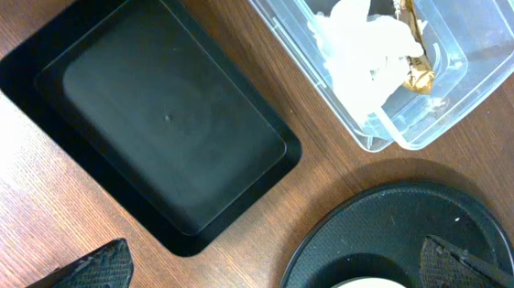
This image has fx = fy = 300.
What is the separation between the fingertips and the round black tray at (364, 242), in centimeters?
33.7 centimeters in a straight line.

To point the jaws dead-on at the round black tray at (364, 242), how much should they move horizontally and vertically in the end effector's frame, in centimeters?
Move the gripper 11.5 centimeters right and 21.6 centimeters down.

